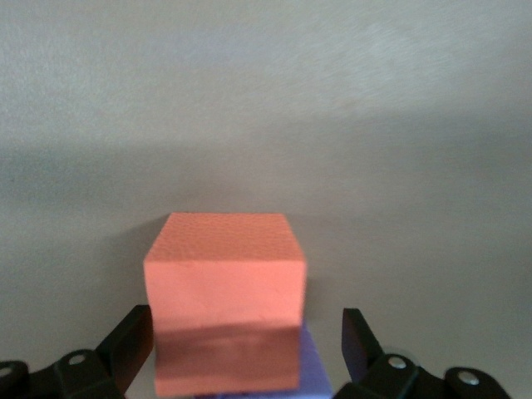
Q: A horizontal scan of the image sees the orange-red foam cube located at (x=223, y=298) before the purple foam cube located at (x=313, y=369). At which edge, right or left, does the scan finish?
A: right
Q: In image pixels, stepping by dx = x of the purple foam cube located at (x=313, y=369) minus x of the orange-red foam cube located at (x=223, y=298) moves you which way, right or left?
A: right
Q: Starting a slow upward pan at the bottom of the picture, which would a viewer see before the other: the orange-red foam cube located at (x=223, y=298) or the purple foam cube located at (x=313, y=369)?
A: the purple foam cube
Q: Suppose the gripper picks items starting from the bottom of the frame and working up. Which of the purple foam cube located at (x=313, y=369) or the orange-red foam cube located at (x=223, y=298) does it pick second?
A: the orange-red foam cube
